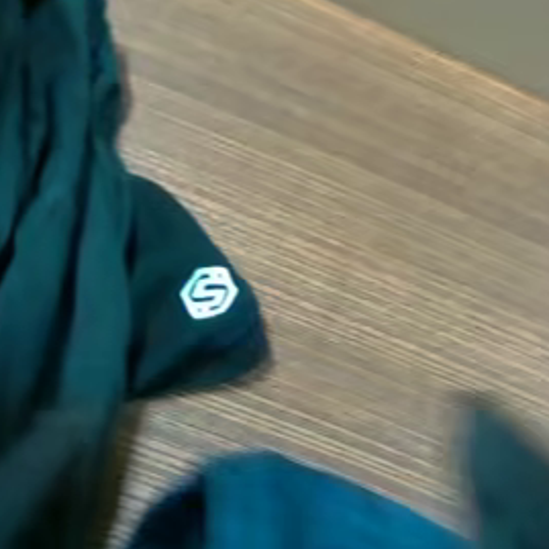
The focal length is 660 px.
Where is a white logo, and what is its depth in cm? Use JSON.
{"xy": [209, 292], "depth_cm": 22.2}
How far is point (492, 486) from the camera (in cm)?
8.7
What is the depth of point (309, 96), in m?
0.312
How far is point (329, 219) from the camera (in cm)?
27.7
